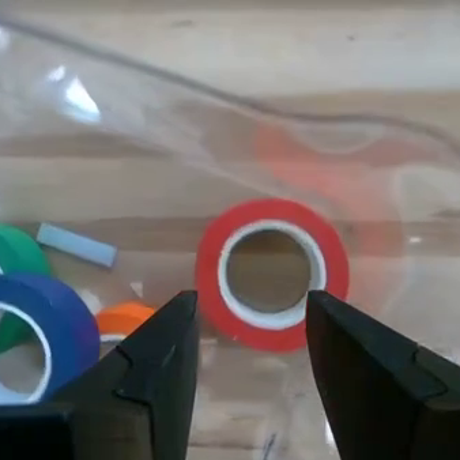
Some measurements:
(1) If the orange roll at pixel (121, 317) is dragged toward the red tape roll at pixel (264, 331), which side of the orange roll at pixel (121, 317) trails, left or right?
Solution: left
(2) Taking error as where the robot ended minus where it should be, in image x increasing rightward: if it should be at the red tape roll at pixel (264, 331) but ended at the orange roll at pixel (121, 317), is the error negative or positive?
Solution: negative
